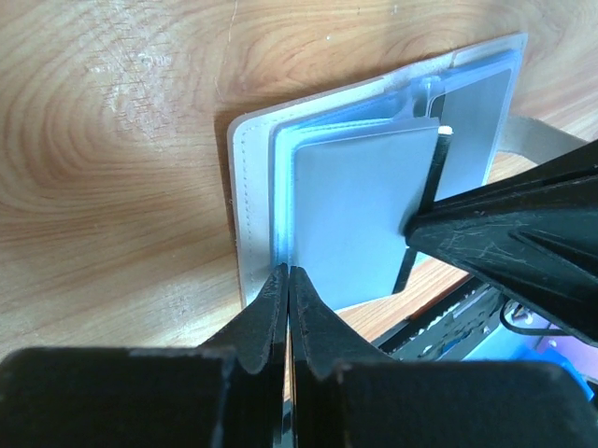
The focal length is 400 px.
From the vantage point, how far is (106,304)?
114 mm

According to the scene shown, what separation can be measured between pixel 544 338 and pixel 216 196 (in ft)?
2.779

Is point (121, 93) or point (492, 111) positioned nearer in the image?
point (121, 93)

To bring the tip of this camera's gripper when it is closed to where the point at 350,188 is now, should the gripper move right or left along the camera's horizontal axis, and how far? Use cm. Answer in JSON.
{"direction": "right", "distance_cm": 2.1}

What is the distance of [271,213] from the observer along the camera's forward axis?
0.132 meters

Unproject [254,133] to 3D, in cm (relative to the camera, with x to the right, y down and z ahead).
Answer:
(-1.3, -2.6, 11.4)

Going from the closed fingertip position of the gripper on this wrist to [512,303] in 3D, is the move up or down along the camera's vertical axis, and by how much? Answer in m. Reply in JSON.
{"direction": "down", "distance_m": 0.063}

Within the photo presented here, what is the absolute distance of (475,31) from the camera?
163 mm

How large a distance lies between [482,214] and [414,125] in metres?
0.038

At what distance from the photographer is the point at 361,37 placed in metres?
0.127

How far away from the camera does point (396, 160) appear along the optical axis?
0.136 meters

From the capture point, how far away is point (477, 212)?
0.460 ft

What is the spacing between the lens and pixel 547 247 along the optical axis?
137 mm

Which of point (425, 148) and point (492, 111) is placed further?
point (492, 111)

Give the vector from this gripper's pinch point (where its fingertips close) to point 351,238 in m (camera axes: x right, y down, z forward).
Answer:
(0.024, -0.013, 0.003)

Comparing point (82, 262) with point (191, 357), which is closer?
point (191, 357)

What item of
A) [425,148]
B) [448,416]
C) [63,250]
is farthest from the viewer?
[425,148]

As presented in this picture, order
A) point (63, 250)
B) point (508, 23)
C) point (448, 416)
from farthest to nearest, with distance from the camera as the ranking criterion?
1. point (508, 23)
2. point (63, 250)
3. point (448, 416)

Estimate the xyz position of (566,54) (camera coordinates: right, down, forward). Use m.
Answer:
(0.151, -0.096, 0.229)

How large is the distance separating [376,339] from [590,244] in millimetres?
166

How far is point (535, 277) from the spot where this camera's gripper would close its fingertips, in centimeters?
9.2

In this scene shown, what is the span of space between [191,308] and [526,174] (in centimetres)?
12.6

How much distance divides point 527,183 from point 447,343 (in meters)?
0.260

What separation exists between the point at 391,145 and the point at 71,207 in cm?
9.4

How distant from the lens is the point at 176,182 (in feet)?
0.360

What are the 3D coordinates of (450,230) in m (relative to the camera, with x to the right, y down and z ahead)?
(0.054, 0.002, 0.146)

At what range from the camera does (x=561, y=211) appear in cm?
12.7
